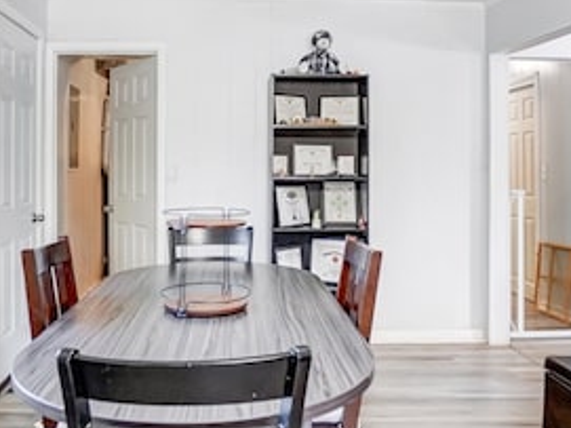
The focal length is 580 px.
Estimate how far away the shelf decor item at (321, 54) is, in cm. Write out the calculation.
Endpoints: (320, 29), (320, 74)
Real size ≈ 29.5 cm
Size in pixels = 74 - 29 = 45 px
Depth = focal length · real size / size in pixels = 580 · 29.5 / 45 = 380.2 cm
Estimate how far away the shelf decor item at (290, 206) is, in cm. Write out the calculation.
Endpoints: (292, 185), (292, 227)
Real size ≈ 27.9 cm
Size in pixels = 227 - 185 = 42 px
Depth = focal length · real size / size in pixels = 580 · 27.9 / 42 = 385.3 cm
